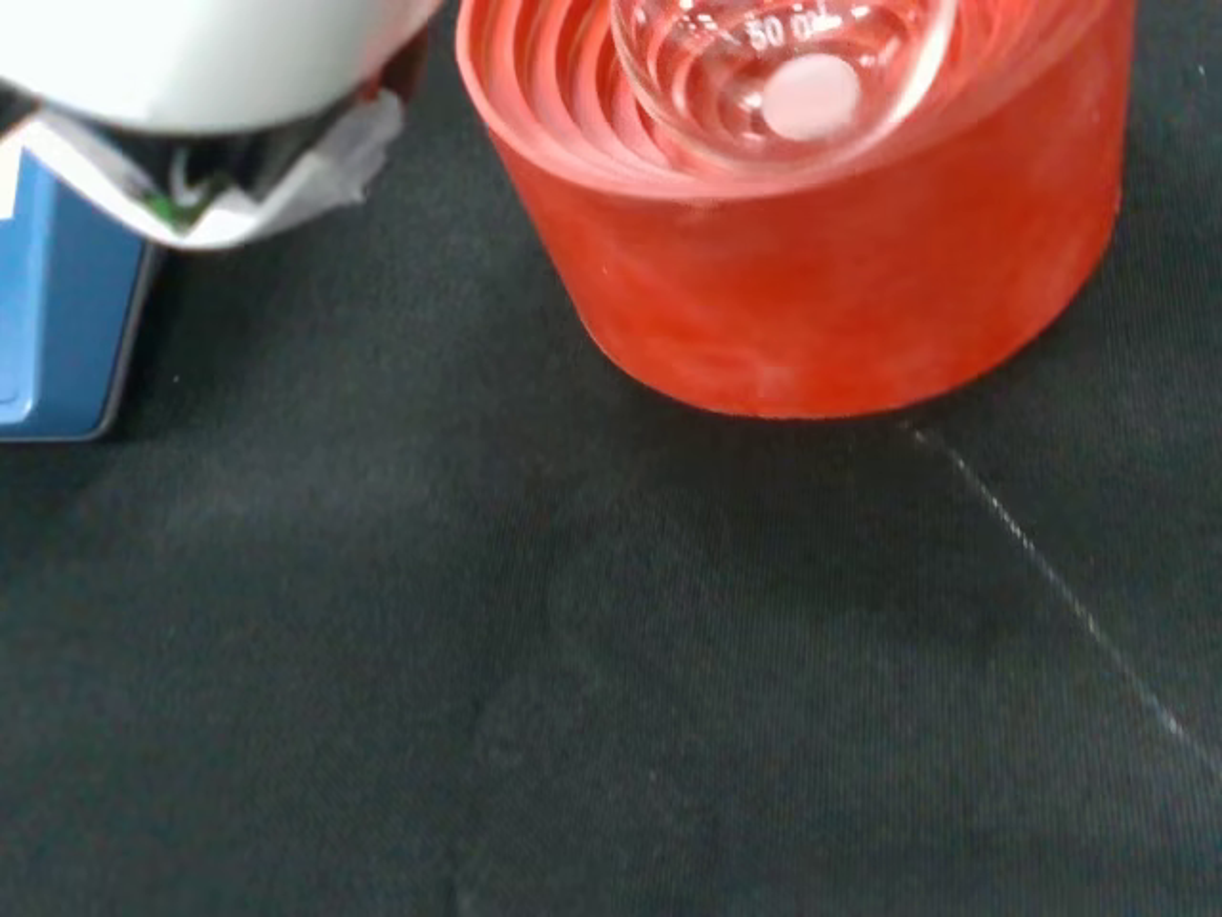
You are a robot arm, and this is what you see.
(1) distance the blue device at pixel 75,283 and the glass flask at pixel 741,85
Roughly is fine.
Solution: Approximately 12 cm
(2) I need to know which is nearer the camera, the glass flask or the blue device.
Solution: The glass flask
